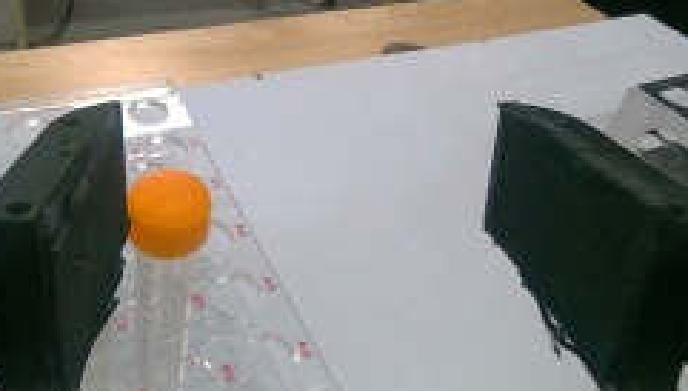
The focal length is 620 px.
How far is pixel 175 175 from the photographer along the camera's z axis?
0.503 feet

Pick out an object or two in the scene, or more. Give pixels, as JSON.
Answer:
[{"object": "orange-capped clear plastic tube", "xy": [161, 281]}, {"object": "clear plastic tube rack", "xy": [212, 366]}]

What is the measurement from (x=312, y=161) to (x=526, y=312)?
133 mm

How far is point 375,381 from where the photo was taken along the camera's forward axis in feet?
0.875

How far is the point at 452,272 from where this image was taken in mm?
320

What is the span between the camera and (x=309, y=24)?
1.679 feet

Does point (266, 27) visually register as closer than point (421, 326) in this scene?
No

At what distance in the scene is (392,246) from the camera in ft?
1.060

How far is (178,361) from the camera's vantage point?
173 mm

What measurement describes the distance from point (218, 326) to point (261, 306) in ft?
0.050

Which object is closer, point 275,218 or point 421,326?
point 421,326

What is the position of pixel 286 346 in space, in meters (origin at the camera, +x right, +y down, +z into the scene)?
(-0.017, 0.044, 0.186)

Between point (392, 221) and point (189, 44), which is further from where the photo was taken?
point (189, 44)

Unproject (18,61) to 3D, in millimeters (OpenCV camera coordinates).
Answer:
(-225, -92, 395)

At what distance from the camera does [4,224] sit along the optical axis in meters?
0.065

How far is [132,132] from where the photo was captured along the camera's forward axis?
0.237 meters

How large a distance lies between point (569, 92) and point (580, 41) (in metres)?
0.092

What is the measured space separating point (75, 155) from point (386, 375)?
0.697 ft
